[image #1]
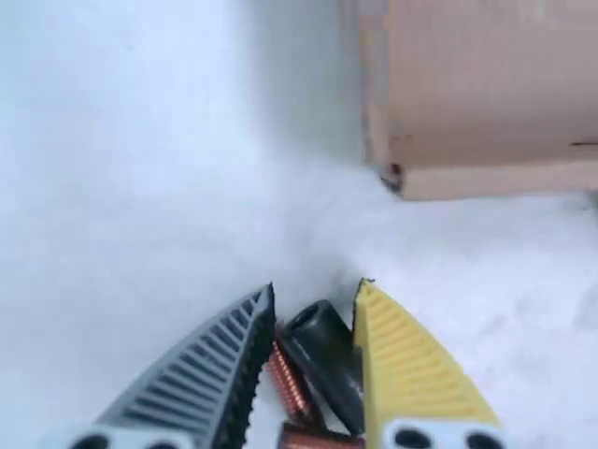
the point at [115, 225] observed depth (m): 0.144
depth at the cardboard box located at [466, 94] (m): 0.130
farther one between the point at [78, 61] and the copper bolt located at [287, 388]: copper bolt located at [287, 388]
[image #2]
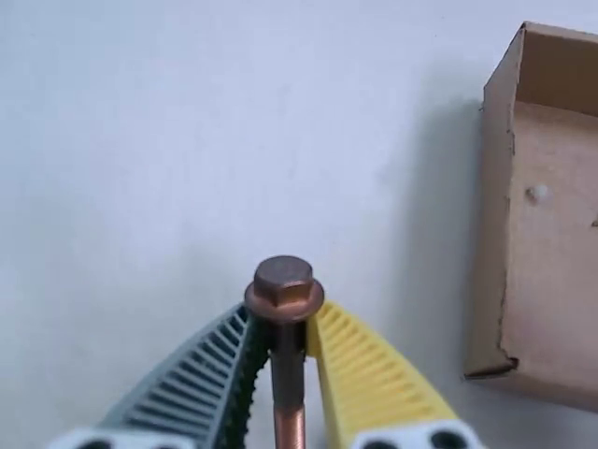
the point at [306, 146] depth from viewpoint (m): 0.240
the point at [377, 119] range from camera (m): 0.252
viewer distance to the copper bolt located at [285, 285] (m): 0.114
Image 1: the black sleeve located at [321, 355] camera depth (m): 0.137
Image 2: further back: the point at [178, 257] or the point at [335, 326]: point at [178, 257]
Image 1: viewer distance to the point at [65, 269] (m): 0.149
